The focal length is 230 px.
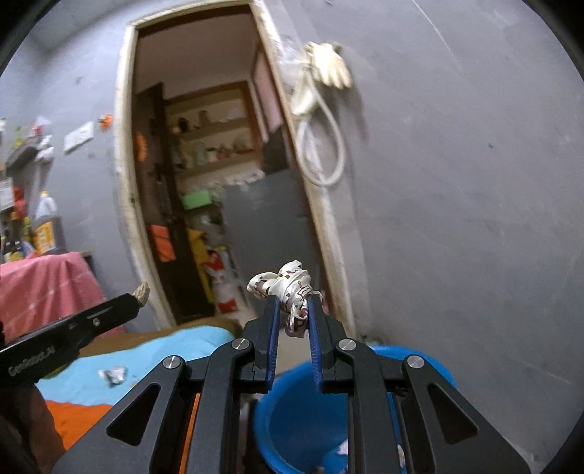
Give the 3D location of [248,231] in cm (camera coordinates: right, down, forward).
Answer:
(-21.1, -6.2, 114.6)

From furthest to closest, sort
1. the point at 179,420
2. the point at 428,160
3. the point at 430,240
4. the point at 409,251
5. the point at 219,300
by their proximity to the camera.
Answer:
the point at 219,300 → the point at 409,251 → the point at 430,240 → the point at 428,160 → the point at 179,420

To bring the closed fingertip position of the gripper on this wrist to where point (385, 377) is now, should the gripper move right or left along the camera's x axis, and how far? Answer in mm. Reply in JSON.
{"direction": "right", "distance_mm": 31}

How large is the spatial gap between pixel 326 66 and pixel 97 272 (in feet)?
3.558

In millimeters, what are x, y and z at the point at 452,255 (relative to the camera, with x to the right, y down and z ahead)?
(388, 29, 434)

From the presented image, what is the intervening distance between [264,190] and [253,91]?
4.596ft

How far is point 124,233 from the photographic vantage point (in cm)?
66.4

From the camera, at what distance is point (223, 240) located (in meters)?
1.712

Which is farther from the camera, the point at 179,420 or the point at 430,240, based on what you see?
the point at 430,240

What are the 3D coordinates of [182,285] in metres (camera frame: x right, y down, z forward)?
(-0.776, 0.304, 1.472)

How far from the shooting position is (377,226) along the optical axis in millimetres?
722

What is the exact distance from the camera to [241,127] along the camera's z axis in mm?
1968

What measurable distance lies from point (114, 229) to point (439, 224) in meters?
1.035

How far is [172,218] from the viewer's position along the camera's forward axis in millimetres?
1436

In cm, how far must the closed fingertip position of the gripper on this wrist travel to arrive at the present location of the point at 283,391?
25.3

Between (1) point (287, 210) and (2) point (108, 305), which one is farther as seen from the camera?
(1) point (287, 210)

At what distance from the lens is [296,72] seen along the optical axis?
641 mm

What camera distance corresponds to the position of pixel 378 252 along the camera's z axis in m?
0.758

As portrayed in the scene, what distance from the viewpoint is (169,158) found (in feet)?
4.889

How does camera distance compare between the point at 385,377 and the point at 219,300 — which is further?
the point at 219,300

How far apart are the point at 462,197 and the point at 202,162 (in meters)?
2.036

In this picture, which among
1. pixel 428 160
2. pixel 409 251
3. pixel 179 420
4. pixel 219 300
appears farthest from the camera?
pixel 219 300

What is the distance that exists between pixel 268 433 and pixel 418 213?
22.63 inches

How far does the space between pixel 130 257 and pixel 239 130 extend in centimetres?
173.8

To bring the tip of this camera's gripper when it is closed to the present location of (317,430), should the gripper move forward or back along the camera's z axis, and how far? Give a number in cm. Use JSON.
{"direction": "forward", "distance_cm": 19.0}

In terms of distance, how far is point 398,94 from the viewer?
42.3 cm

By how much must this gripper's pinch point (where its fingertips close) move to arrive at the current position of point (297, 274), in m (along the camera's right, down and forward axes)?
(0.004, -0.018, 0.003)
